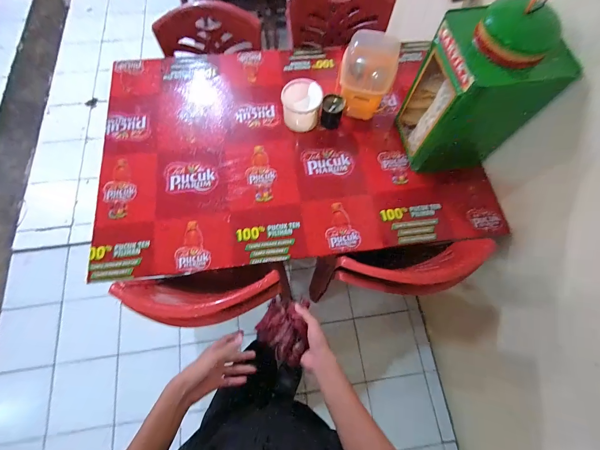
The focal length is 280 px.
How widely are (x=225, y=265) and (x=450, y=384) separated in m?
1.209

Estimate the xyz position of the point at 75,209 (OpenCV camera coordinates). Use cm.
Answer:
(-136.8, -9.6, 169.7)

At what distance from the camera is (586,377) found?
69.1 cm

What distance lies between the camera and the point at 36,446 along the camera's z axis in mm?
1261

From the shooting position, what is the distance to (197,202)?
2.804 ft

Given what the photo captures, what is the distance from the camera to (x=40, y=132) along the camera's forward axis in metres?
1.854

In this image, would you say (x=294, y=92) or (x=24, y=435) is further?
(x=24, y=435)

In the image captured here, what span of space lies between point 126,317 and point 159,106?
1.190 m

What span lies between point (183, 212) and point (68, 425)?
1.346 metres

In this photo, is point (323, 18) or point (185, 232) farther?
point (323, 18)

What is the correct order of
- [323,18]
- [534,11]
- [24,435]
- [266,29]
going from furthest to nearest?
[266,29], [24,435], [323,18], [534,11]

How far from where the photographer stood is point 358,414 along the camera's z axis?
477 mm

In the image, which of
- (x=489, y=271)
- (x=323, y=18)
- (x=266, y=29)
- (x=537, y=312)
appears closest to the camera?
(x=537, y=312)

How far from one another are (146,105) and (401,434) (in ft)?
6.012

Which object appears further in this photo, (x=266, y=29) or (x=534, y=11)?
(x=266, y=29)

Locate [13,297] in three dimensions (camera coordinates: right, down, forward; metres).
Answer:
(-1.508, 0.383, 1.466)

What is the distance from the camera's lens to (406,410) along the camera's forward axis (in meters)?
1.385

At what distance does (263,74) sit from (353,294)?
3.698ft

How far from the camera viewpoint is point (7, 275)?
1.488 metres

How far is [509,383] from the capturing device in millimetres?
961

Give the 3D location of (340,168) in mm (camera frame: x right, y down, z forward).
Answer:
(132, -184, 907)

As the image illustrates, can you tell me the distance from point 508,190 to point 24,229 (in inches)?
93.12

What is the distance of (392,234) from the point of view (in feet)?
2.723
